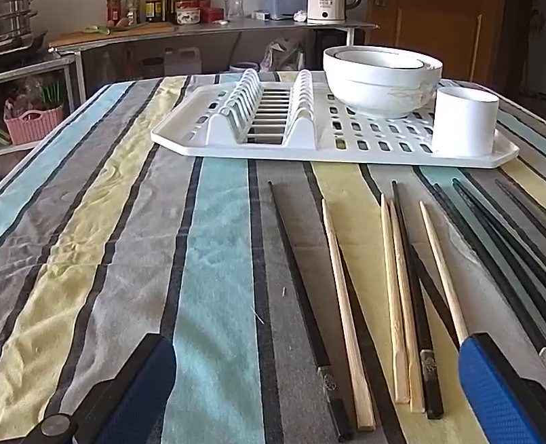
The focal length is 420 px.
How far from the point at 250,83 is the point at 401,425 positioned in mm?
487

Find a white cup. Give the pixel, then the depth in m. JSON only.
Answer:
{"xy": [466, 119], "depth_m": 0.373}

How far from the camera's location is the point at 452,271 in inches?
9.94

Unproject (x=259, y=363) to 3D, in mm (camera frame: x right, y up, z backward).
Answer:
(-8, -69, -195)

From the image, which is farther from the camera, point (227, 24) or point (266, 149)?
point (227, 24)

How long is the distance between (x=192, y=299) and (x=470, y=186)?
271mm

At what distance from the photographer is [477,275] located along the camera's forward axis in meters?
0.247

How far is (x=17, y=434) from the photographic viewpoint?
0.149m

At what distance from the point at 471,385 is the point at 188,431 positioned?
0.392 feet

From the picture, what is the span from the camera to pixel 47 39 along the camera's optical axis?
146.6 centimetres

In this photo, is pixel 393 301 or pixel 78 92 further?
pixel 78 92

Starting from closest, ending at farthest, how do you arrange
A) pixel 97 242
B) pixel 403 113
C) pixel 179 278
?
1. pixel 179 278
2. pixel 97 242
3. pixel 403 113

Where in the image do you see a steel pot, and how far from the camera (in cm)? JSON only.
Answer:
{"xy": [1, 17], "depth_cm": 111.7}

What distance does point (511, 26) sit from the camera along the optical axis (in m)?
2.715

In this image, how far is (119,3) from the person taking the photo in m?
1.496

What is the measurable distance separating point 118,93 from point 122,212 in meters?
0.418

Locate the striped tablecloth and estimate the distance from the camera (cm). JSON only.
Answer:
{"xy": [86, 265], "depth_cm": 26.0}

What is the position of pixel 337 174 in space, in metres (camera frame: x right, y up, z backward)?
(0.058, 0.043, -0.374)

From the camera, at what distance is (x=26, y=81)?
4.005 ft

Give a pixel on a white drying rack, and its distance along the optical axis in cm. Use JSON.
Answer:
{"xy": [323, 153], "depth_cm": 38.5}

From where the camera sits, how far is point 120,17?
1.523 meters
